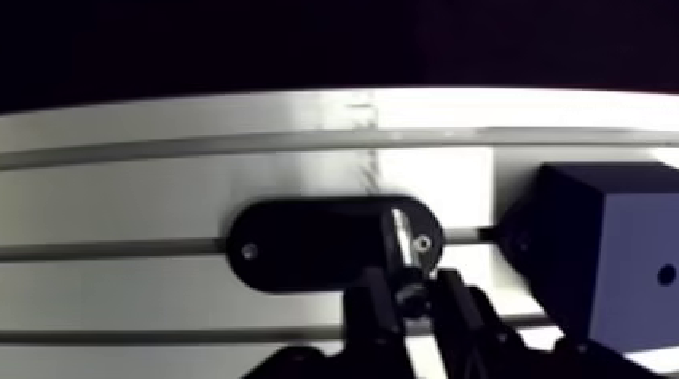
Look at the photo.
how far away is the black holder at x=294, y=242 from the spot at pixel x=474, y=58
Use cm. 12.4 centimetres
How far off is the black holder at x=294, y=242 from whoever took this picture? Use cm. 28.5 centimetres
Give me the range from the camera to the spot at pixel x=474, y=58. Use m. 0.286 metres
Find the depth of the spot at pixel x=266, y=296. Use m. 0.303 metres
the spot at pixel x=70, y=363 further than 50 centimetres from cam no
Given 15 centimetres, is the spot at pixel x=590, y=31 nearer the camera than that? no
